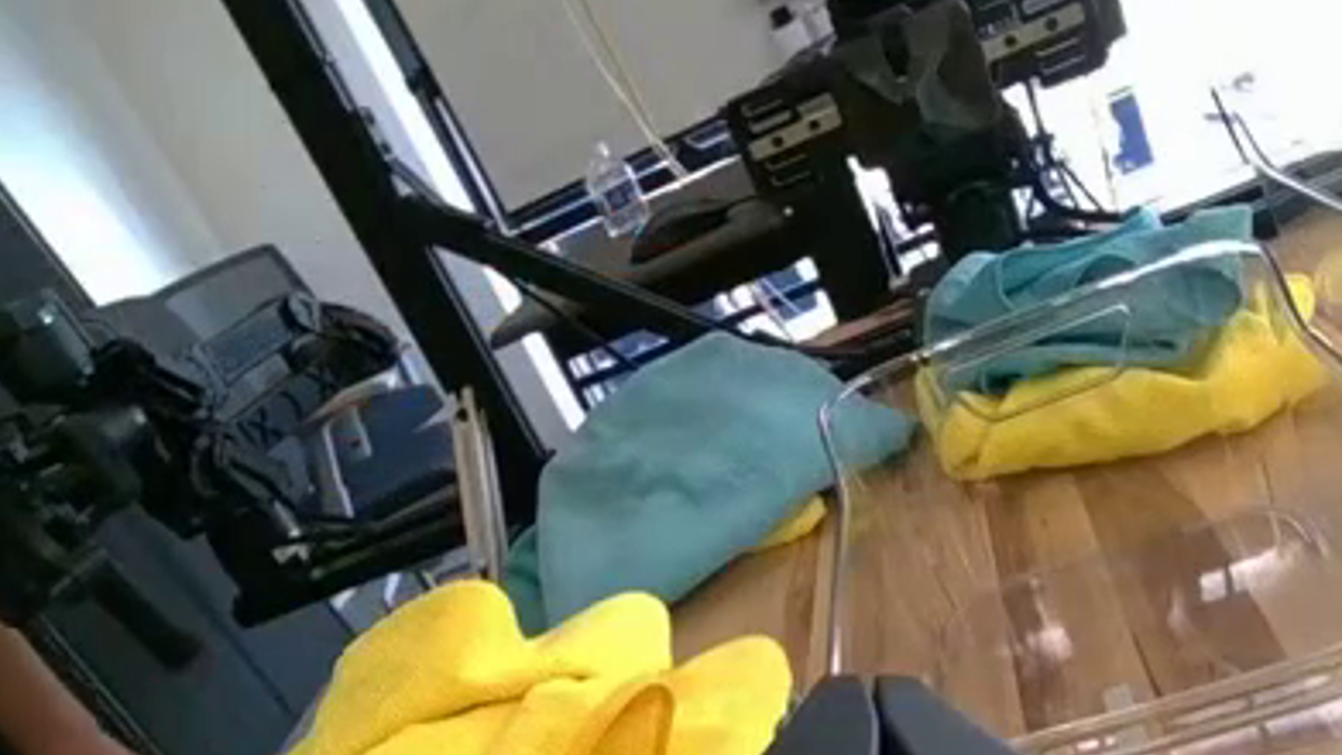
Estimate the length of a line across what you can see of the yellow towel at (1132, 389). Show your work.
Actual size ≈ 17.4 cm
Opposite edges: (933, 438), (1307, 347)
Size in pixels = √((1307 - 933)² + (438 - 347)²) = 385 px
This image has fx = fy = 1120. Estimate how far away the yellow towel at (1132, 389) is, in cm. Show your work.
Distance from the camera = focal length · actual size / size in pixels = 1120 · 17.4 / 385 = 50.6 cm
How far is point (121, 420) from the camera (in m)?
0.790
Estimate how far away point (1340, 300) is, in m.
0.573
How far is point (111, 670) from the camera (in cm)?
92.1
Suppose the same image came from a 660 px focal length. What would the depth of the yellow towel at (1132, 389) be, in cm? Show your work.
Distance from the camera = focal length · actual size / size in pixels = 660 · 17.4 / 385 = 29.8 cm
